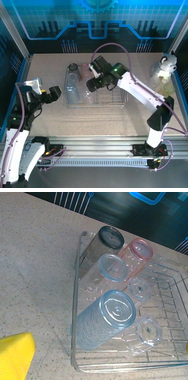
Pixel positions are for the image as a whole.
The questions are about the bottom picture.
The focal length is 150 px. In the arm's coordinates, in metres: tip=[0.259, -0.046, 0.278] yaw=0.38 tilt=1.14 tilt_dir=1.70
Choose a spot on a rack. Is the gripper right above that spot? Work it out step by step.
Rack: pixel (75, 309)
Where the gripper would land: (44, 373)
Offset right in the image: about 0.018 m
Offset up in the image: about 0.096 m
Image right, in the arm's axes = (cos(yaw), sin(yaw)) = (cos(0.38), sin(0.38)) = (0.929, 0.371)
Image up, in the arm's axes = (-sin(yaw), cos(yaw)) = (-0.371, 0.929)
Move = offset right * image right + offset up * image up = 0.018 * (0.929, 0.371) + 0.096 * (-0.371, 0.929) = (-0.019, 0.096) m
New position = tip + move = (0.259, -0.046) + (-0.019, 0.096) = (0.240, 0.050) m
Length of the move = sqrt((-0.019)^2 + 0.096^2) = 0.098 m
Lined up (within 0.02 m)? 0.098 >= 0.02, so no
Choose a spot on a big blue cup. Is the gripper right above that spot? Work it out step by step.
Big blue cup: pixel (107, 317)
Where the gripper would land: (44, 373)
Offset right in the image: about 0.052 m
Offset up in the image: about 0.064 m
Image right, in the arm's axes = (cos(yaw), sin(yaw)) = (cos(0.38), sin(0.38)) = (0.929, 0.371)
Image up, in the arm's axes = (-sin(yaw), cos(yaw)) = (-0.371, 0.929)
Move = offset right * image right + offset up * image up = 0.052 * (0.929, 0.371) + 0.064 * (-0.371, 0.929) = (0.025, 0.079) m
New position = tip + move = (0.259, -0.046) + (0.025, 0.079) = (0.284, 0.033) m
Length of the move = sqrt(0.025^2 + 0.079^2) = 0.083 m
Lined up (within 0.02 m)? 0.083 >= 0.02, so no
